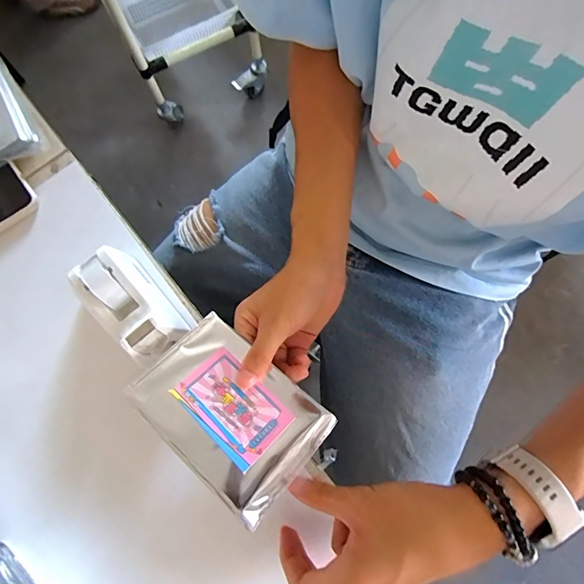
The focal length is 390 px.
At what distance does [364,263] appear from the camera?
42.9cm

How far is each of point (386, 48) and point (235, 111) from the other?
120.0 centimetres

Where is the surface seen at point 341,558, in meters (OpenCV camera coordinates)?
(0.032, 0.174, 0.255)

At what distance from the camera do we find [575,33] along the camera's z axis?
0.666 feet

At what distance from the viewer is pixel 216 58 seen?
4.730 ft

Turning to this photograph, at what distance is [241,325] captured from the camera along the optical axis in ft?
1.11

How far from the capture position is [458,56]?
236 millimetres

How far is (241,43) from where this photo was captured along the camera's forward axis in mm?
1441

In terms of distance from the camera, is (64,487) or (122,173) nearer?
(64,487)

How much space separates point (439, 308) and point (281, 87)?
1118 mm

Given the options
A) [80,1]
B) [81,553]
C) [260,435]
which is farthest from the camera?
[80,1]

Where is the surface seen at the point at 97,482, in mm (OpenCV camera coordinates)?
(-172, 169, 345)

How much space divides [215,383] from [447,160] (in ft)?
0.84

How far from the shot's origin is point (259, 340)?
32.0 cm

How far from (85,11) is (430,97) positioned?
1855 mm

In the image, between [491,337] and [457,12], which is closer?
[457,12]

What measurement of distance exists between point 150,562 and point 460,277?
0.40 meters

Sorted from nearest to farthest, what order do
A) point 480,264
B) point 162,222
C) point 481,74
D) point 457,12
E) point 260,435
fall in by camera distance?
point 457,12
point 481,74
point 260,435
point 480,264
point 162,222

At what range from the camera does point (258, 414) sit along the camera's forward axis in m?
0.30

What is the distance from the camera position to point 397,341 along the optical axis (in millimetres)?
417

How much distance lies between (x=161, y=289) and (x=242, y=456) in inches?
7.36

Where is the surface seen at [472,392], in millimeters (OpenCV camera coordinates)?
(203, 113, 438)

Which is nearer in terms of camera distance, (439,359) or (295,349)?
(295,349)
